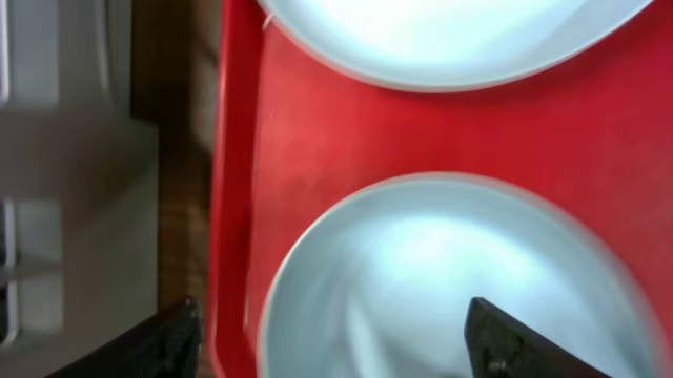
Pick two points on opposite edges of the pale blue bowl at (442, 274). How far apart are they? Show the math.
Physical size ~ 14.9 cm
Edge pixels: (277, 275), (627, 275)
Size in pixels = 627 - 277 = 350 px
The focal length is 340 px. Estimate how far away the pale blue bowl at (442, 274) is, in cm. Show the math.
Distance from the camera = focal length * physical size / size in pixels = 340 * 14.9 / 350 = 14.5 cm
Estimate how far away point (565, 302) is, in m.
0.140
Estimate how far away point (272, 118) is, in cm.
17.1
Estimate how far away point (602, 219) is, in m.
0.142
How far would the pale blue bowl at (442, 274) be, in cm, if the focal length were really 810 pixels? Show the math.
Distance from the camera = focal length * physical size / size in pixels = 810 * 14.9 / 350 = 34.5 cm
